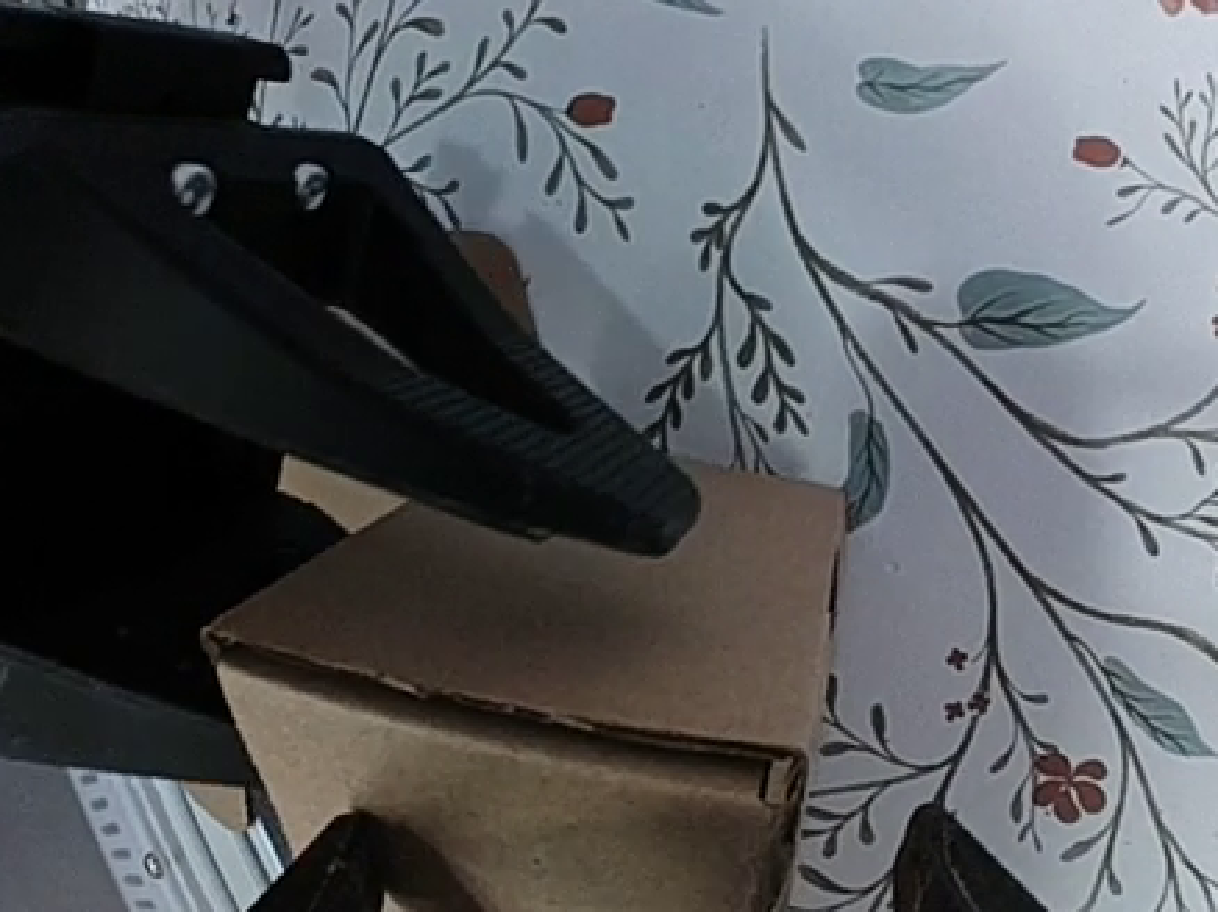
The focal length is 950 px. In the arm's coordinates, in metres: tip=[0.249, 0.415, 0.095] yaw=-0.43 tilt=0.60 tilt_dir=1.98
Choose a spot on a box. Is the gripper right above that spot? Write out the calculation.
Box: at (571, 724)
Spot straight below the gripper: (639, 860)
Gap right in the picture: about 0.000 m
Gap up in the picture: about 0.022 m
Picture right, in the arm's axes = (cos(yaw), sin(yaw)) = (cos(-0.43), sin(-0.43)) = (0.909, -0.417)
Picture up, in the arm's axes = (-sin(yaw), cos(yaw)) = (0.417, 0.909)
Move = gap right * picture right + gap up * picture up = 0.000 * (0.909, -0.417) + 0.022 * (0.417, 0.909) = (0.009, 0.020) m
New position = tip + move = (0.249, 0.415) + (0.009, 0.020) = (0.258, 0.435) m
Length of the move = sqrt(0.009^2 + 0.020^2) = 0.022 m
Lined up (within 0.02 m)? 0.022 >= 0.02, so no
